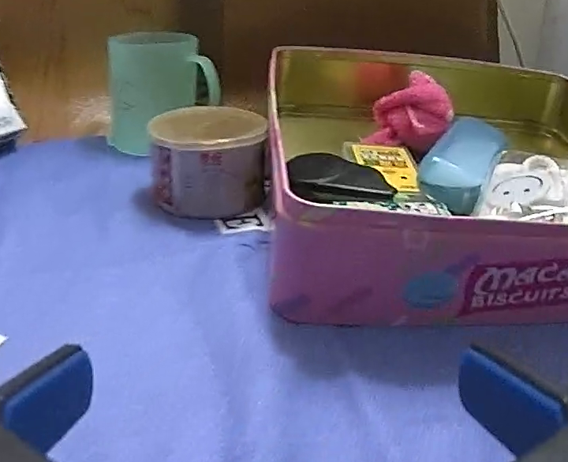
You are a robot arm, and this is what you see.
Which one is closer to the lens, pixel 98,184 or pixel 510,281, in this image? Pixel 510,281.
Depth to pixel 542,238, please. 28 centimeters.
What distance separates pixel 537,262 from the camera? 28 centimeters.
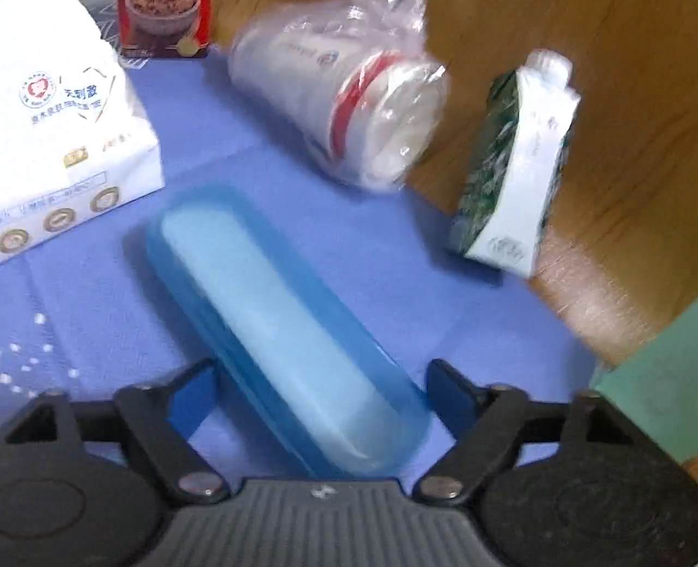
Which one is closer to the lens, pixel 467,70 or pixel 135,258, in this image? Pixel 135,258.
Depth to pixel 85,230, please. 17 centimeters.
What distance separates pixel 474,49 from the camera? 24 centimeters.
